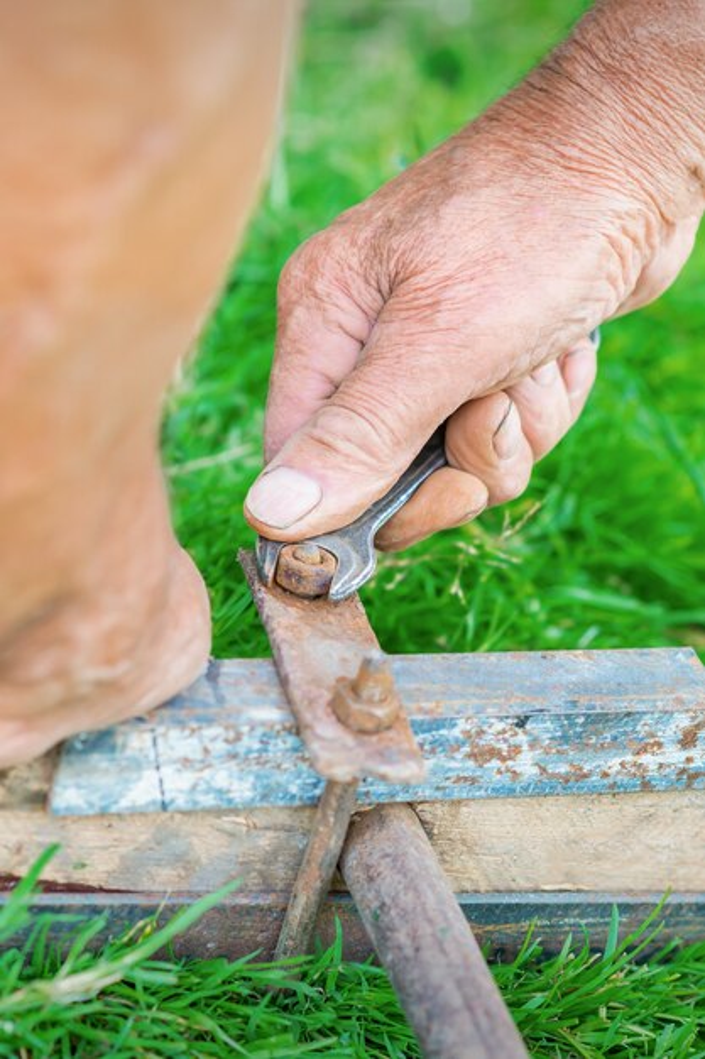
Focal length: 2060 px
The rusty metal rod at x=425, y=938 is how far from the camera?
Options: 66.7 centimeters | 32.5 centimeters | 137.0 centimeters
66.7 centimeters
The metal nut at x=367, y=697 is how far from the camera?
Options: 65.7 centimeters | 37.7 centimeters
65.7 centimeters
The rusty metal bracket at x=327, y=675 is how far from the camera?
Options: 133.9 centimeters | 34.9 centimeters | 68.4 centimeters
68.4 centimeters
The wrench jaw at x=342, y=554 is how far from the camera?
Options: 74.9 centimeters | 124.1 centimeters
74.9 centimeters
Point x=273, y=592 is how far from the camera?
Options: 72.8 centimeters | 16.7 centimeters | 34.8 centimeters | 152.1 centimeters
72.8 centimeters
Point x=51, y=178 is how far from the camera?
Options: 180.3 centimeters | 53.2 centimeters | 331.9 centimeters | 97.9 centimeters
53.2 centimeters
